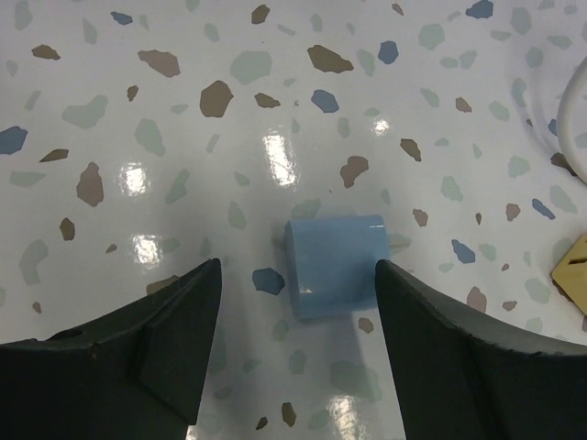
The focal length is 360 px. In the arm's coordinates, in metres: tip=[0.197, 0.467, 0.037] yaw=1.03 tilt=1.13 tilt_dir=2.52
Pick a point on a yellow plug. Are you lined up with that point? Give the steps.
Yellow plug: at (570, 275)
Where the gripper would land if it went straight down: (297, 268)
Offset right in the image: about 0.143 m
Offset up in the image: about 0.001 m
Image right, in the arm's axes = (cos(yaw), sin(yaw)) = (cos(1.03), sin(1.03)) = (0.515, 0.857)
Image up, in the arm's axes = (-sin(yaw), cos(yaw)) = (-0.857, 0.515)
Move = offset right * image right + offset up * image up = 0.143 * (0.515, 0.857) + 0.001 * (-0.857, 0.515) = (0.073, 0.123) m
Goal = tip + move = (0.197, 0.467) + (0.073, 0.123) = (0.270, 0.590) m
Length of the move = sqrt(0.073^2 + 0.123^2) = 0.143 m
Lined up (within 0.02 m)? 0.143 >= 0.02, so no
